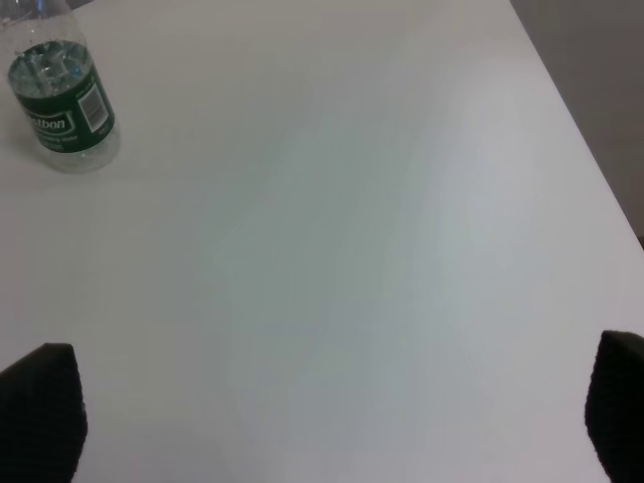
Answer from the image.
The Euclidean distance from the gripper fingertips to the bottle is thirty-six centimetres.
